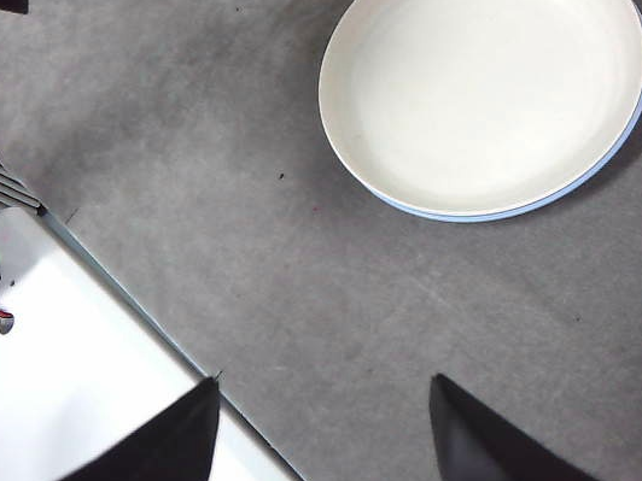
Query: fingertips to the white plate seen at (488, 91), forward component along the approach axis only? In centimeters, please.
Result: 28.2cm in the pointing direction.
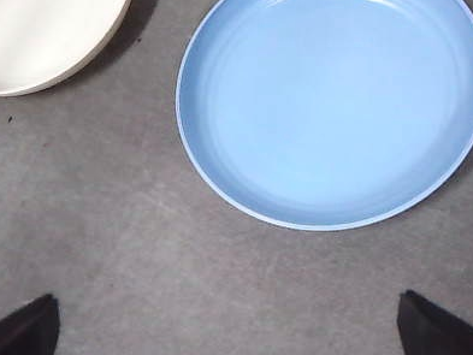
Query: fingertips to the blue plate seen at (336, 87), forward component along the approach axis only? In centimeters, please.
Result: 26.3cm in the pointing direction.
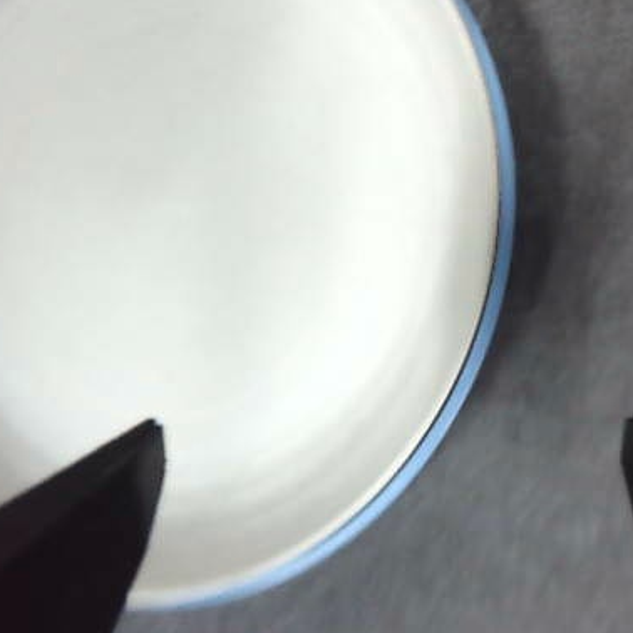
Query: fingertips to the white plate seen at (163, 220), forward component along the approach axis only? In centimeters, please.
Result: 11.7cm in the pointing direction.
